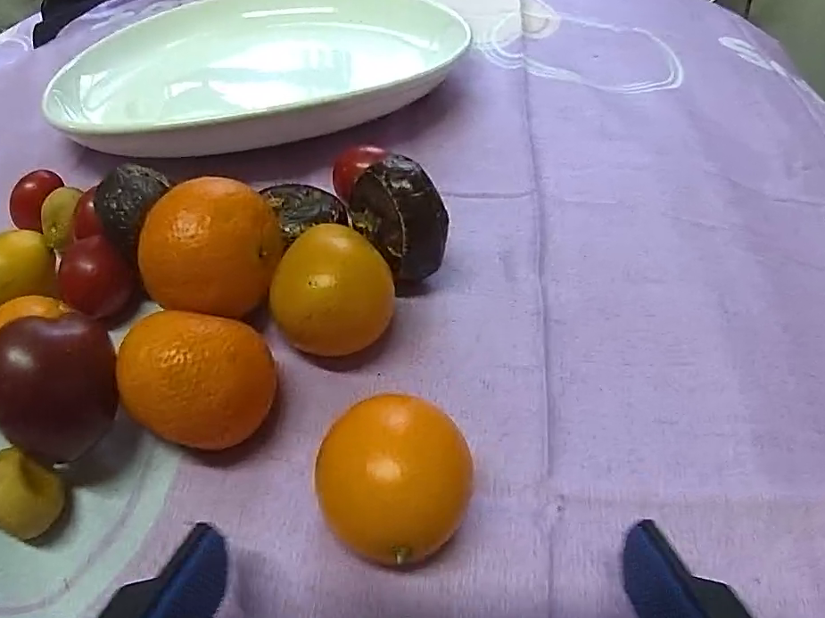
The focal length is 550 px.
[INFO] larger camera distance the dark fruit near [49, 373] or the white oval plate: white oval plate
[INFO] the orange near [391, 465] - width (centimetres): 3.6
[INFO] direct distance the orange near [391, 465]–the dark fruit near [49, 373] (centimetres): 8.7
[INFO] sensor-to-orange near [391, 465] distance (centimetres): 11.5
